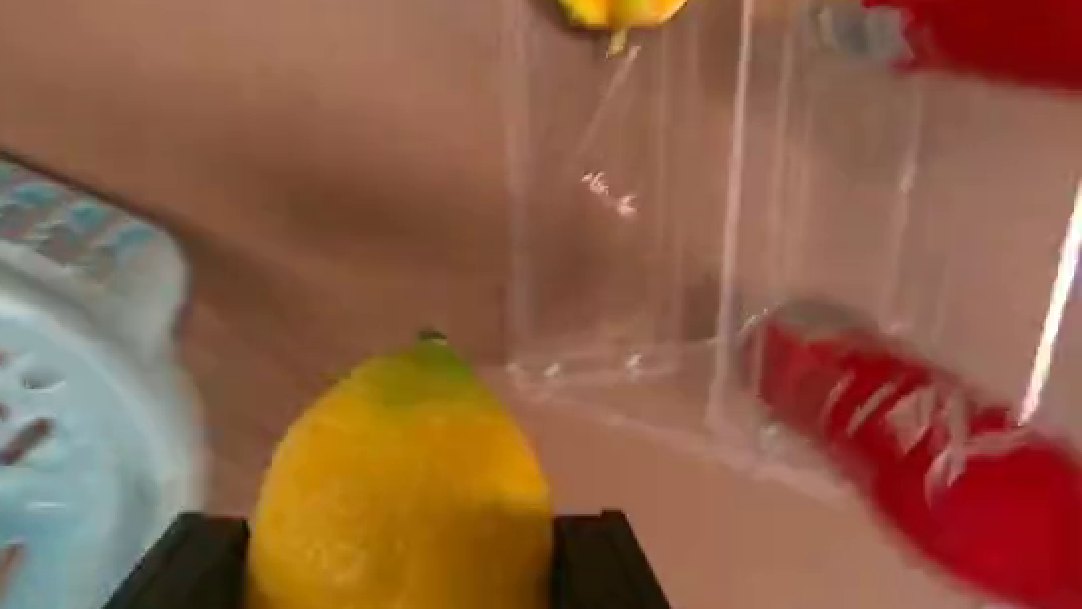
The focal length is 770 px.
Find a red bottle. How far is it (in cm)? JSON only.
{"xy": [983, 490], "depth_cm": 19.9}
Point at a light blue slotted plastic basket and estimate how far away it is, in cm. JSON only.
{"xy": [6, 423], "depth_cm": 36.4}
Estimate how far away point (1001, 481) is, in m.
0.198
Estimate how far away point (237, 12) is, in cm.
32.1
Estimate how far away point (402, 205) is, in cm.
35.6
